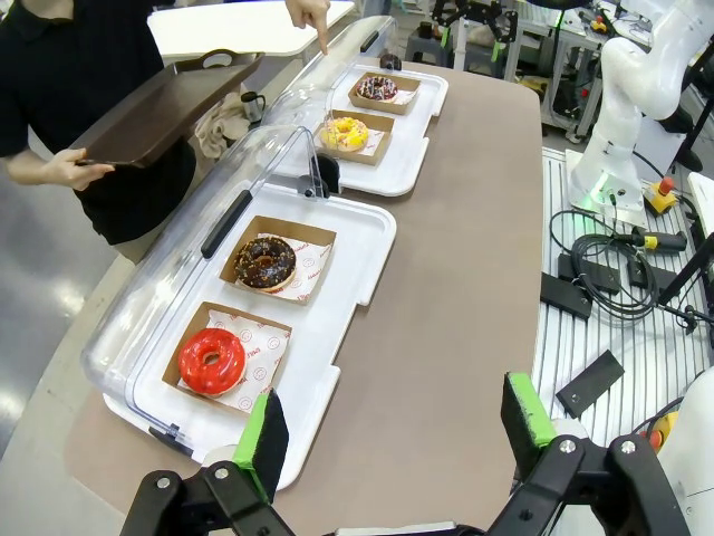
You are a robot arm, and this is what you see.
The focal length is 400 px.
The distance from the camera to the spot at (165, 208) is 86.6cm.
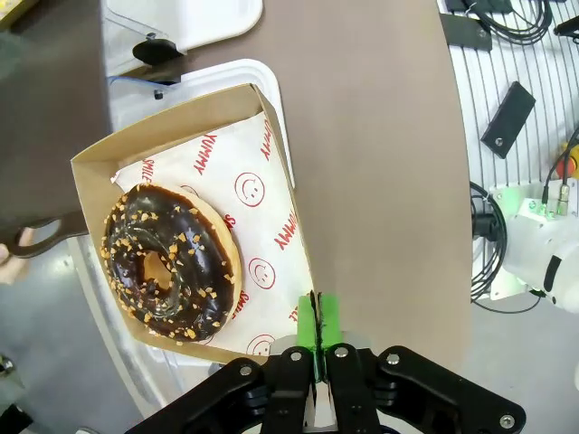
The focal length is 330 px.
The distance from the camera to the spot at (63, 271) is 165.9cm.
